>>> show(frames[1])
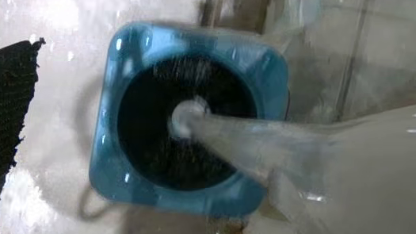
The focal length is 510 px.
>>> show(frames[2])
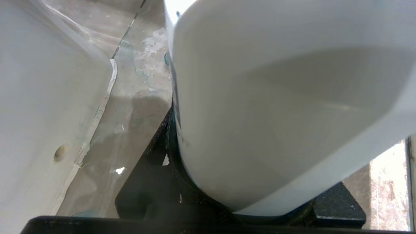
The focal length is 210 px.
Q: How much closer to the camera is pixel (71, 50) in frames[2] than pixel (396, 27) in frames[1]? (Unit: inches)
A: 10.1 inches
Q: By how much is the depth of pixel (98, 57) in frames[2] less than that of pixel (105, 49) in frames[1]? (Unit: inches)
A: 8.6 inches
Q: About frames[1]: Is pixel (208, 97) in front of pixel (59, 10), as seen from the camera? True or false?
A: true
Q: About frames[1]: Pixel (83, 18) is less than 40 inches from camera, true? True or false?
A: true
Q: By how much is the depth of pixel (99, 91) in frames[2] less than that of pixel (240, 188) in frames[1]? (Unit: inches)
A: 2.6 inches
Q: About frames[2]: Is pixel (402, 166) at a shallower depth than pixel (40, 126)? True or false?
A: false
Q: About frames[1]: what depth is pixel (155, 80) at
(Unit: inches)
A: 11.0 inches
